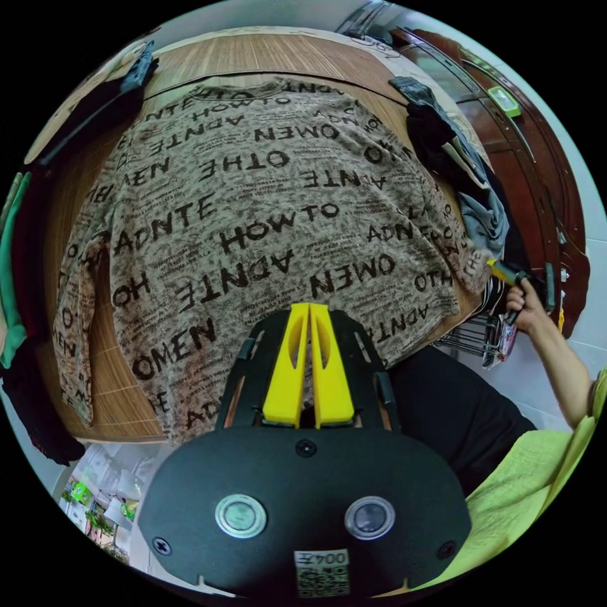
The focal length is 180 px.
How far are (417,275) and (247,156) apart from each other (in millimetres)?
386

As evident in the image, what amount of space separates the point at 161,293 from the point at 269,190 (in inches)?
8.81

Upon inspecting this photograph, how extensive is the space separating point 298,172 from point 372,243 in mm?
176

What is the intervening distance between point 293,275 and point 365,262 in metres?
0.125

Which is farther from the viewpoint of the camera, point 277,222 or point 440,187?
point 440,187

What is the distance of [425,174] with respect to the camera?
30.4 centimetres

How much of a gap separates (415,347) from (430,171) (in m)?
0.483

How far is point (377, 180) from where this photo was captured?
286 mm

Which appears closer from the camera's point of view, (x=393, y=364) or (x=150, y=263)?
(x=150, y=263)

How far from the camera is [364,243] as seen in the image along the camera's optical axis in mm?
285

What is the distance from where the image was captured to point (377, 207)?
288mm

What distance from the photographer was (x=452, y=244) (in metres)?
0.316

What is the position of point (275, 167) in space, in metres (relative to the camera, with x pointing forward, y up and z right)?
(0.234, 0.230, -0.052)

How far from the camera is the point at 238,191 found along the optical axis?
222 millimetres

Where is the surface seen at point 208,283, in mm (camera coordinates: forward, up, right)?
(227, 36, -138)

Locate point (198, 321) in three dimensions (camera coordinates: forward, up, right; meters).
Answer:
(0.226, -0.017, -0.154)

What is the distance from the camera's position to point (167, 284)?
0.211 meters

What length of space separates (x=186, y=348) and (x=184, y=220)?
18.9cm

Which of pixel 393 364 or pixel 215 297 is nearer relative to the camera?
pixel 215 297

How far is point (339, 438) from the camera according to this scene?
0.049m

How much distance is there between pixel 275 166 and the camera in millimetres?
234
